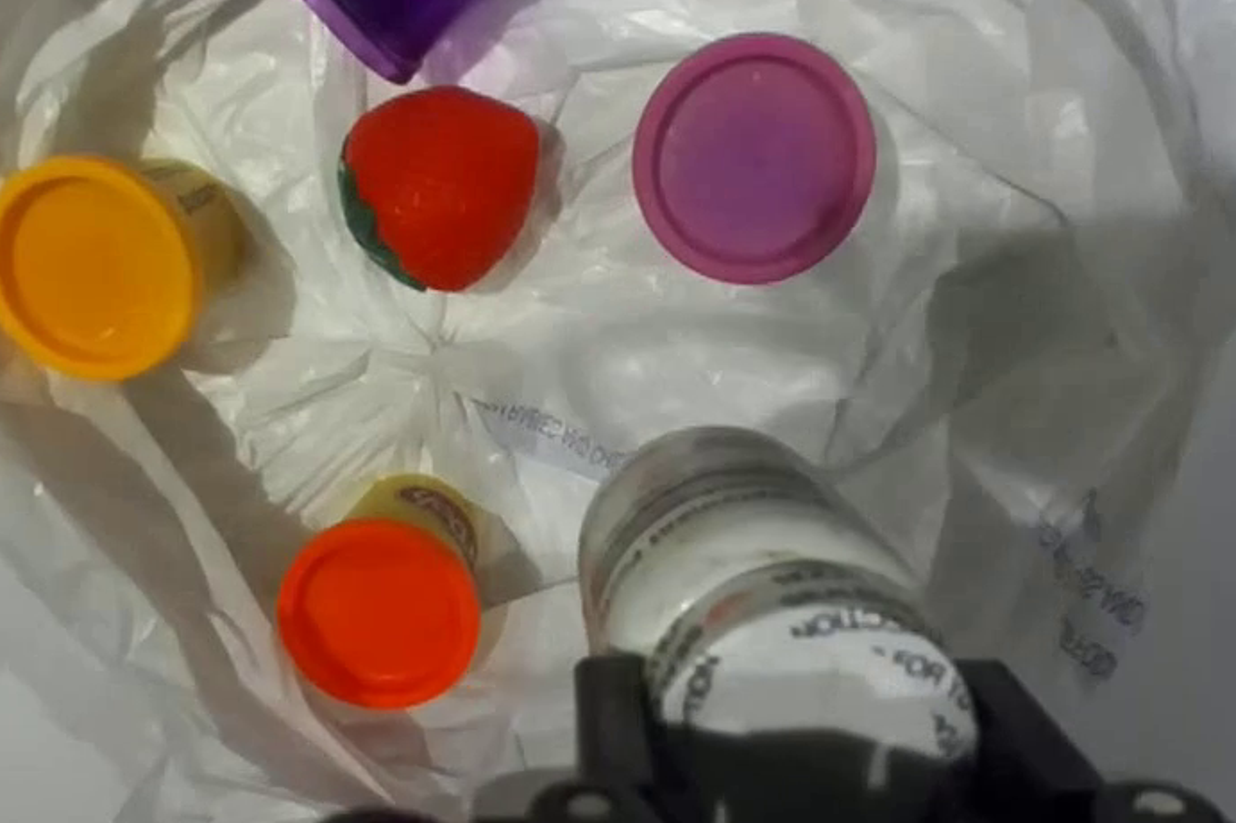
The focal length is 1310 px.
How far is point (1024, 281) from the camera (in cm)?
32.3
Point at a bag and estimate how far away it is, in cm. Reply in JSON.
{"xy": [977, 362], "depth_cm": 33.2}
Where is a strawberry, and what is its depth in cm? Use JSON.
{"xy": [437, 160], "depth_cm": 29.8}
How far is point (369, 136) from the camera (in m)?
0.302
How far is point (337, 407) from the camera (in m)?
0.355
